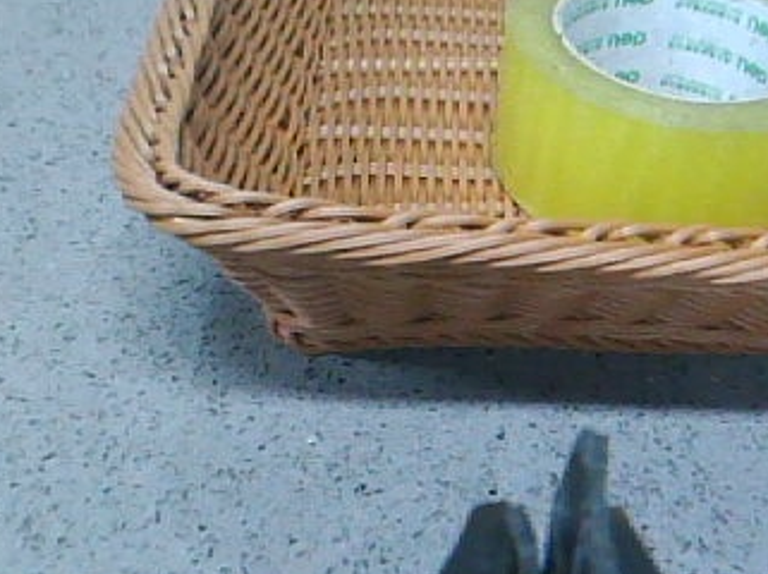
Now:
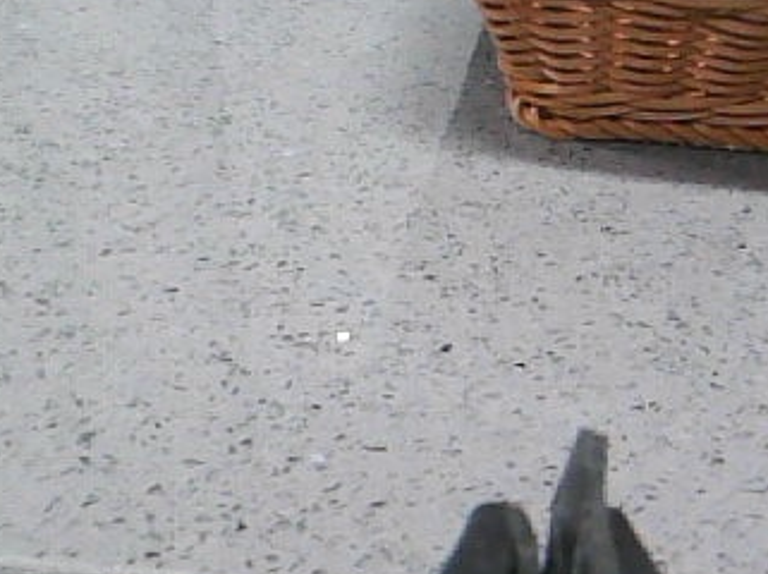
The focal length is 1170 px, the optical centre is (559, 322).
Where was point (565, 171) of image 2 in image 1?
[322, 403]
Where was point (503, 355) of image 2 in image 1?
out of view
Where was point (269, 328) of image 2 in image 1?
out of view
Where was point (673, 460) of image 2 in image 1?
out of view
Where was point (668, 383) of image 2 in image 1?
out of view
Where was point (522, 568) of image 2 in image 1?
on the gripper
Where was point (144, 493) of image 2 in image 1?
out of view
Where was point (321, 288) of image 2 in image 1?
out of view
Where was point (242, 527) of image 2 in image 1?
out of view
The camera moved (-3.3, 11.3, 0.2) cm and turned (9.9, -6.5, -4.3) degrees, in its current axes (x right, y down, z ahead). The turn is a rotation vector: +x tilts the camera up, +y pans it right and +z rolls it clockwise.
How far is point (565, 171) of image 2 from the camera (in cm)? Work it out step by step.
Match in image 1: (322, 403)
Lens distortion: small
With the camera's turn undone = (322, 403) rotated by (-9.9, 6.5, 4.3) degrees = (440, 594)
Disparity in y = 594 - 171 = 423 px
Pixels from centre = 594 - 322 = 272 px
Depth = (focal length * move down - pixels from centre * move ahead) / disparity = (1170 * 11.3 - 272 * 0.2) / 423 = (13221 - 54.4) / 423 = 13166.6 / 423 = 31.1 cm
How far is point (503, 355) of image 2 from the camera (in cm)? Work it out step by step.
Match in image 1: out of view, so can't triangulate
Depth by eye ~ 23.7 cm
